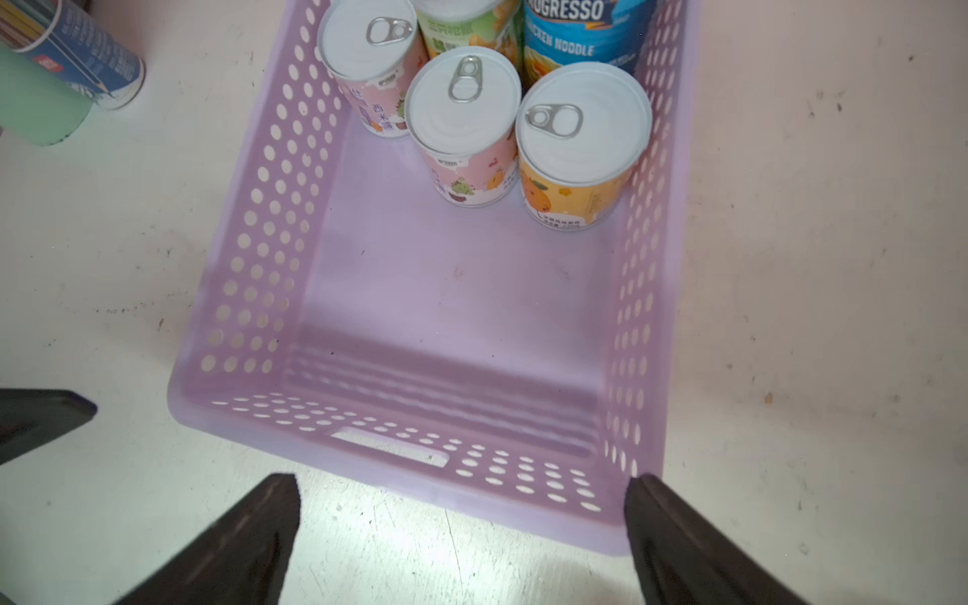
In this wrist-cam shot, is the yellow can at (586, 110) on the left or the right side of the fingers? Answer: right
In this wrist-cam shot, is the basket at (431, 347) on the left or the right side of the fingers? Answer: left
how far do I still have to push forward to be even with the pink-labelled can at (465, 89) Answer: approx. 19 centimeters
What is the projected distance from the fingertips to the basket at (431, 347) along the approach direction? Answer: approx. 15 centimeters
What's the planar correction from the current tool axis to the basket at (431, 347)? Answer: 3 centimeters to the left, then 5 centimeters down
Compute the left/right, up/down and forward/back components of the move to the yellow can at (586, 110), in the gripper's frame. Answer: 7 centimeters to the right, then 9 centimeters up, then 17 centimeters forward
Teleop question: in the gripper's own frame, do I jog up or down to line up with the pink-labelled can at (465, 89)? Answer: up
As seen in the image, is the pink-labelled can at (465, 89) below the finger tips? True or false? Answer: false
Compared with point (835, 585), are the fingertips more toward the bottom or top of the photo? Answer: top
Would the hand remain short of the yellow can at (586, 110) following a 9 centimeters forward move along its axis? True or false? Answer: true
